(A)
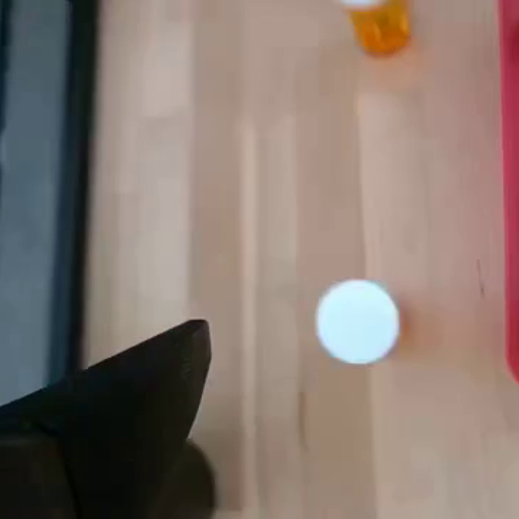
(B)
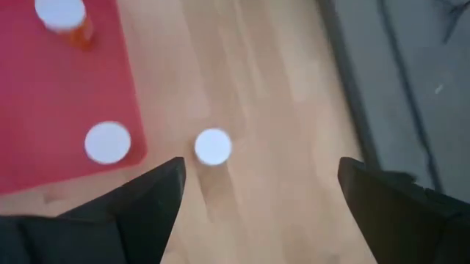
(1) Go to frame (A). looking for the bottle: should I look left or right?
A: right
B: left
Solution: A
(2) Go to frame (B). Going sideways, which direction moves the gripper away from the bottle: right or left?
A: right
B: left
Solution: A
